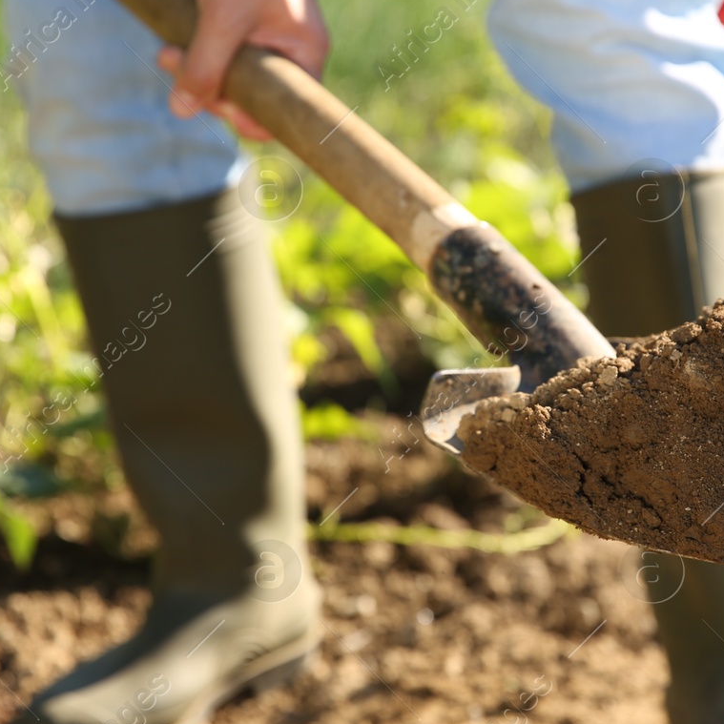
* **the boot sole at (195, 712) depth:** 109.6cm
